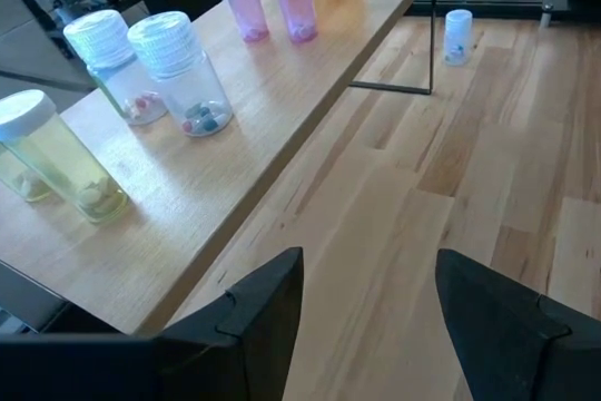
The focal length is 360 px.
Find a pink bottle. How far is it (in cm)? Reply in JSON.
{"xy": [298, 28], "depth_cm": 27.1}
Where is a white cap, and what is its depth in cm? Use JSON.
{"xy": [21, 111], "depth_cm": 14.0}
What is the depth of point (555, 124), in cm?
37.9
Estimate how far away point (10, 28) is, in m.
3.246
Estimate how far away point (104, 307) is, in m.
0.147
